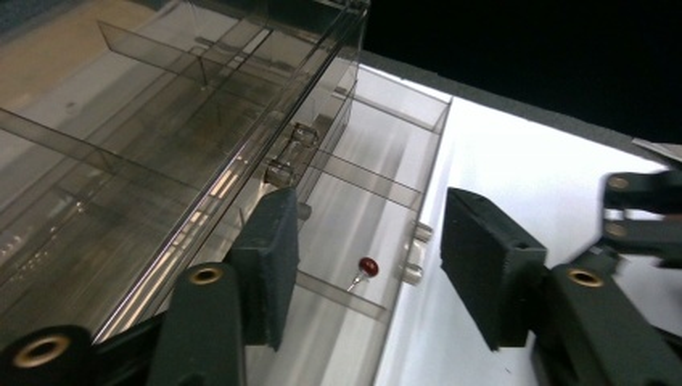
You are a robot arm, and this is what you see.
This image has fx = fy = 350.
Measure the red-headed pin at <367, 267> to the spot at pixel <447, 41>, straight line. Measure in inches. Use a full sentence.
In the real scene, the red-headed pin at <367, 267> and the spot at pixel <447, 41> are separated by 38.5 in, point to point.
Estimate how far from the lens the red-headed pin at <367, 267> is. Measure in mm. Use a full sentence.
The distance between the lens and the red-headed pin at <367, 267> is 222 mm.
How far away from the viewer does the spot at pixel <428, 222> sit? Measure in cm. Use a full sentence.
The distance from the camera to the spot at pixel <428, 222> is 24.8 cm.
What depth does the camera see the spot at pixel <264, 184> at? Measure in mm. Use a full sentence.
From where the picture was taken, the spot at pixel <264, 184> is about 149 mm away.
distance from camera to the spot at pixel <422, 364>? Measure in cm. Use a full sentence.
The spot at pixel <422, 364> is at a depth of 19.6 cm.
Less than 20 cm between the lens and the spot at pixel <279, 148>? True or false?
true
